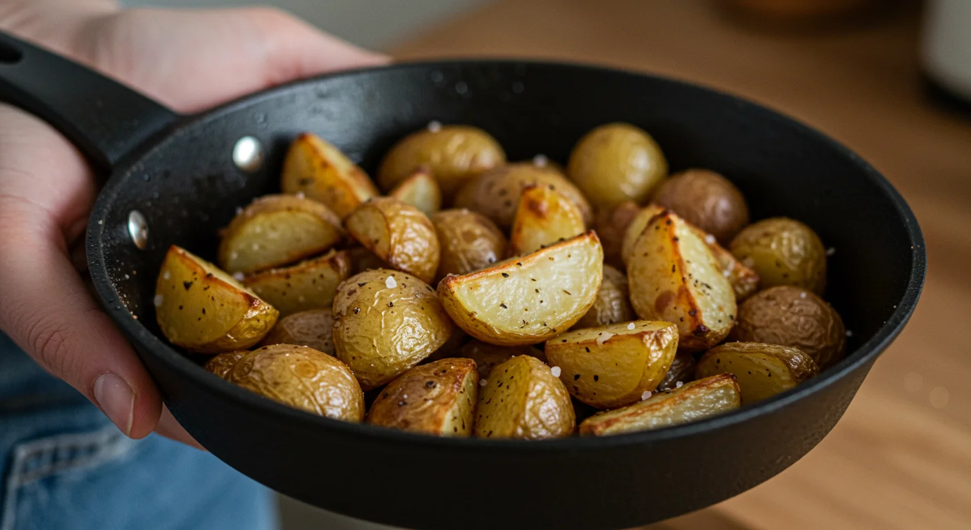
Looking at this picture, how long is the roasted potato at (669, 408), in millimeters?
Best guess, 48 mm.
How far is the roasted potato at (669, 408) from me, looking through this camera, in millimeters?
Depth: 375 mm.
